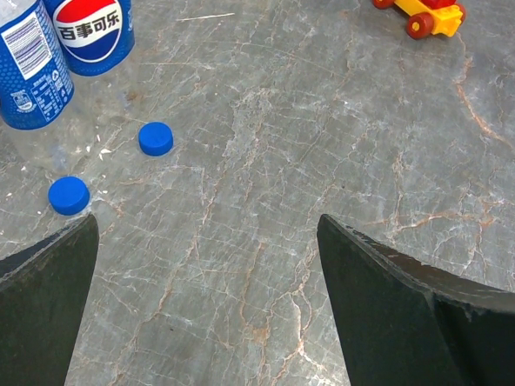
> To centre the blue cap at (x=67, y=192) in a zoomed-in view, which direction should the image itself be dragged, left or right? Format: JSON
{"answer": "right"}
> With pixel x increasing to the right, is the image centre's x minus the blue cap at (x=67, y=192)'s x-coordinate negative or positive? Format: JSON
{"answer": "positive"}
